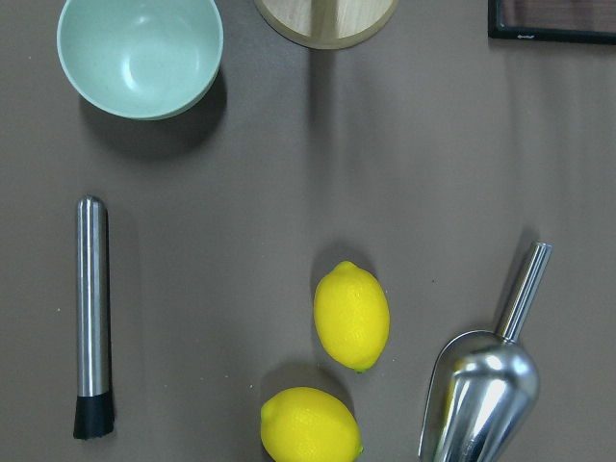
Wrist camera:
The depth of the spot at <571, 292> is 16.9 inches.
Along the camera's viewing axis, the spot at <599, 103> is 17.3 inches out.
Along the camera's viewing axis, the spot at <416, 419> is 16.3 inches out.
